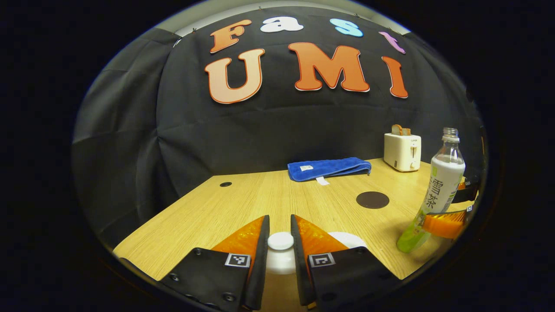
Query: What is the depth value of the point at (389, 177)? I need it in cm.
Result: Measured from the camera, the point at (389, 177) is 37.8 cm away.
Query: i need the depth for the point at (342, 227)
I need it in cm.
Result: The point at (342, 227) has a depth from the camera of 23.0 cm.
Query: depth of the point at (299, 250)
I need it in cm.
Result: The scene depth at the point at (299, 250) is 8.1 cm.
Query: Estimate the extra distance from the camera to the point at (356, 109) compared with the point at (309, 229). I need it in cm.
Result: Along the optical axis, the point at (356, 109) is offset behind the point at (309, 229) by 40.7 cm.
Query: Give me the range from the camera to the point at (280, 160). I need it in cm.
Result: Along the camera's viewing axis, the point at (280, 160) is 63.7 cm out.
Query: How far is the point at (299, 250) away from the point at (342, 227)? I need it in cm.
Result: The Euclidean distance from the point at (299, 250) to the point at (342, 227) measures 20.7 cm.
